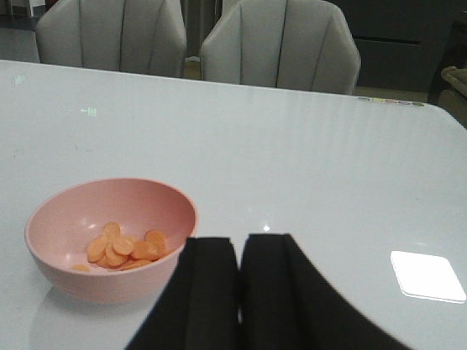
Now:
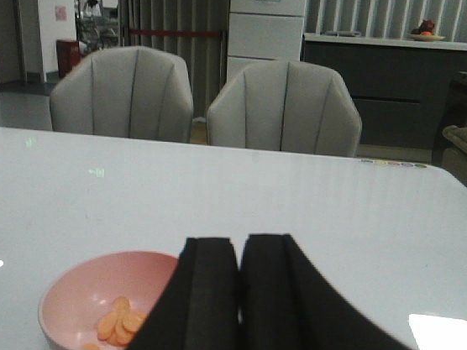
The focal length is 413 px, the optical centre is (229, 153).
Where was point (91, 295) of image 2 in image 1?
[80, 220]
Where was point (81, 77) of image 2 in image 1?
[67, 8]
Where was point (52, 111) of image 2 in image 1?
[39, 43]
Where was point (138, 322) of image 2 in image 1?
[128, 246]
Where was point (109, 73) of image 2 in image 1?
[97, 3]
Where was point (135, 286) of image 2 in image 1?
[125, 212]
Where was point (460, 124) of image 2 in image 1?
[460, 65]
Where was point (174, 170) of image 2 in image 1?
[166, 104]
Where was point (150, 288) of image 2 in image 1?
[141, 214]
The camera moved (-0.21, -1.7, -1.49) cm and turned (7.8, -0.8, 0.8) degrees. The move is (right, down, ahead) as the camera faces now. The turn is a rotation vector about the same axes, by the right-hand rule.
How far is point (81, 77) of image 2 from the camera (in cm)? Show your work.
Same point in image 1: (67, 8)
Lens distortion: small
Corrected for the turn = (67, 8) rotated by (-7.8, 0.8, -0.8) degrees = (78, 71)
Shift in y = 71 − 77 = -6 px, too small to triangulate
Estimated depth ≈ 139.2 cm
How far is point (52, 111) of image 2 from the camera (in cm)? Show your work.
Same point in image 1: (39, 43)
Lens distortion: small
Corrected for the turn = (39, 43) rotated by (-7.8, 0.8, -0.8) degrees = (50, 104)
Shift in y = 104 − 111 = -7 px, too small to triangulate
Estimated depth ≈ 136.4 cm
